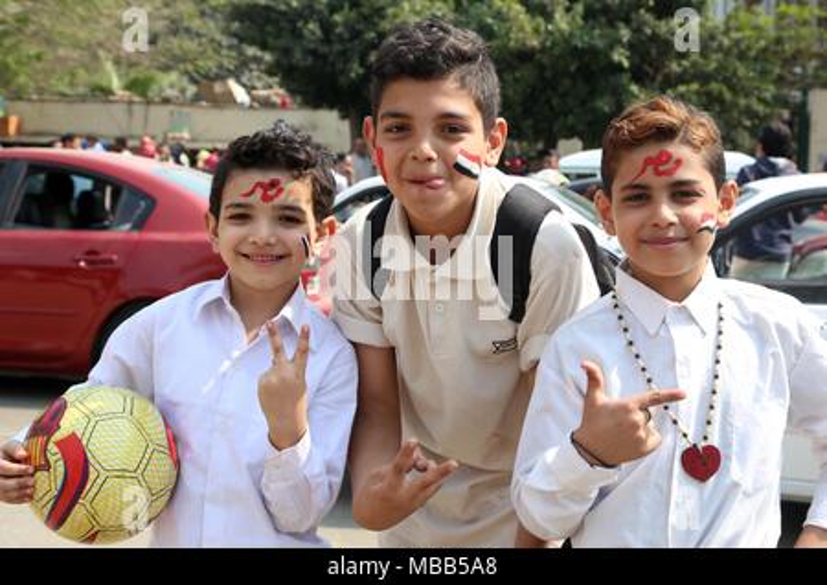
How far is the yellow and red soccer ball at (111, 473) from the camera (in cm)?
209.0
